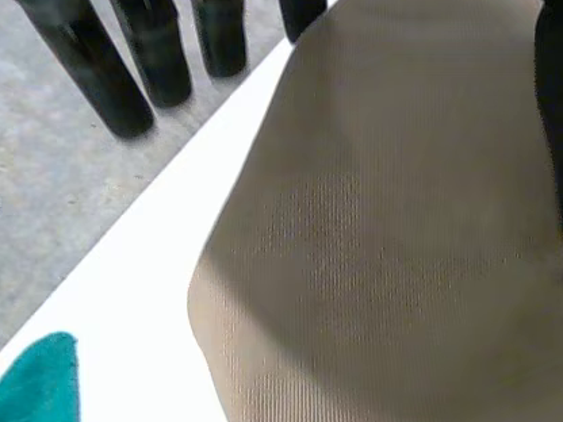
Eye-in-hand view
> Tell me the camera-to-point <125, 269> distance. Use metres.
0.492 m
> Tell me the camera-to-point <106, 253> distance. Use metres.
0.565 m
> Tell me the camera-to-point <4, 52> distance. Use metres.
0.541 m
